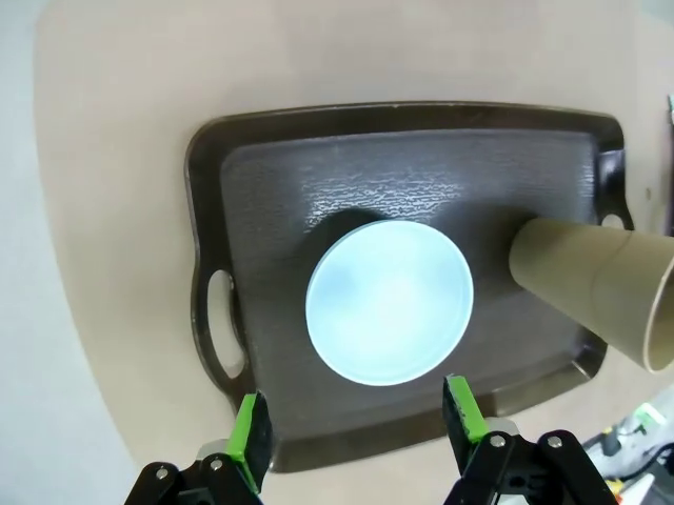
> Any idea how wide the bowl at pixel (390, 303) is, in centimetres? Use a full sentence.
To fit around the bowl at pixel (390, 303), the fingers should spread 12.2 centimetres.
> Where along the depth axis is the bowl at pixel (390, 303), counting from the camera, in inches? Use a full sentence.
Relative to the camera, the bowl at pixel (390, 303) sits at a depth of 11.0 inches.
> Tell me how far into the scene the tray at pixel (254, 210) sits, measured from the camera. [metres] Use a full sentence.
The estimated depth of the tray at pixel (254, 210) from the camera is 0.262 metres.
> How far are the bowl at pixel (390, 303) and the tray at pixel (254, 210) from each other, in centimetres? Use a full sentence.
The bowl at pixel (390, 303) and the tray at pixel (254, 210) sit about 11.9 centimetres from each other.
